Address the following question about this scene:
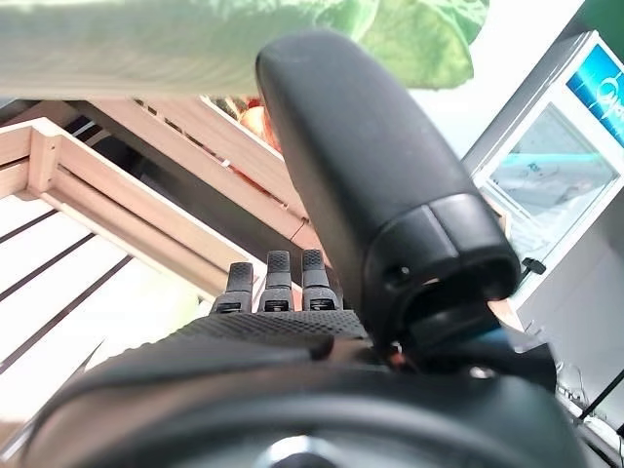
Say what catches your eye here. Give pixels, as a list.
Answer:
- green leaf (408, 44)

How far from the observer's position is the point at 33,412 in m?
0.323

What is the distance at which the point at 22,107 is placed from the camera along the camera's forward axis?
16.30 inches

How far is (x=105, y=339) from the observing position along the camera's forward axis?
0.411m

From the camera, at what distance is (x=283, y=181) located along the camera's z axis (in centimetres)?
43.7

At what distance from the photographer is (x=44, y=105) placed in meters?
0.442

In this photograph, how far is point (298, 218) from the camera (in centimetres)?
46.2

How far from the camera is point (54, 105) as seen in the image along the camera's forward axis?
17.90 inches
